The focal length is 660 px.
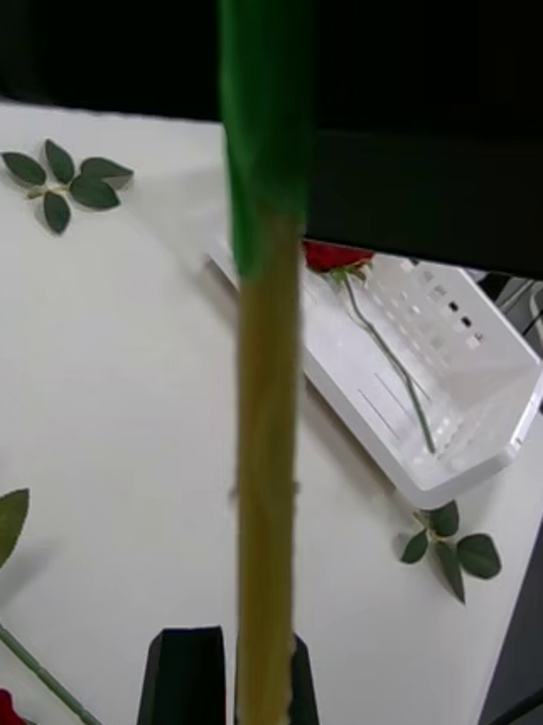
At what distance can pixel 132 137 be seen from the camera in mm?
735

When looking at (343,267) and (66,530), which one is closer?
(66,530)

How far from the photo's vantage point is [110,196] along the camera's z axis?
2.122 ft

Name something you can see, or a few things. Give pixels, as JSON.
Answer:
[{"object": "green flower stem", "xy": [260, 285]}]

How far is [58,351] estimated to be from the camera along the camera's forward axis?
1.677 ft

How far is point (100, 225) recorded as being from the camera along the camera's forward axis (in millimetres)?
622

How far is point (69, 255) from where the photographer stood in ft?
1.883

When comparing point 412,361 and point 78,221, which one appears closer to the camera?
point 78,221

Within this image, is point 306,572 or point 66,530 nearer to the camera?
point 66,530

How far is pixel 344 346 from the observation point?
2.462 feet

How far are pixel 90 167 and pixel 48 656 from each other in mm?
456

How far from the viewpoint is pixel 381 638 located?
1.856ft

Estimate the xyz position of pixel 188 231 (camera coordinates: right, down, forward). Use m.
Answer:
(-0.090, -0.142, 0.703)

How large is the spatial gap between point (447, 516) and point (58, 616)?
0.428m

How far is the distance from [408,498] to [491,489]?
198mm

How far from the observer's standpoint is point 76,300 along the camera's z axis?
55.2 centimetres

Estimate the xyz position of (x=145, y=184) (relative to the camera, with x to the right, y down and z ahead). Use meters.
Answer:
(-0.136, -0.194, 0.701)

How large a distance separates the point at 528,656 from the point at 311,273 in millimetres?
1526
